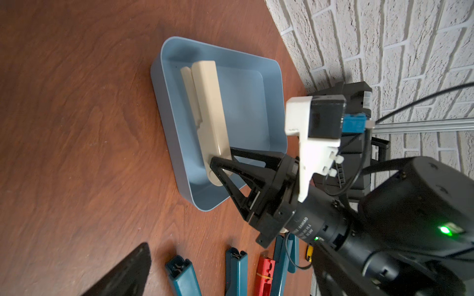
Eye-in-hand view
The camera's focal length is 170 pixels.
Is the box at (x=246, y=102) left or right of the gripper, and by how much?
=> 2.5 cm right, roughly.
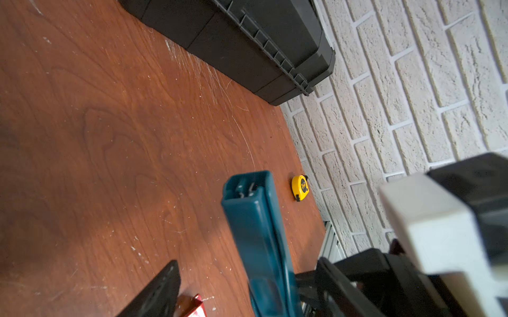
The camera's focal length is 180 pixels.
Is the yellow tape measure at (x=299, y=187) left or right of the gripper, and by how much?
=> 12.6 cm right, roughly.
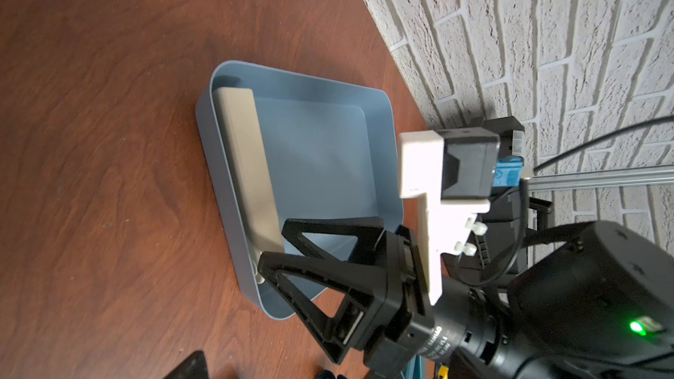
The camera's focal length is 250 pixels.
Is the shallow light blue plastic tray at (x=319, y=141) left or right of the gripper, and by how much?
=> 1.5 cm left, roughly.
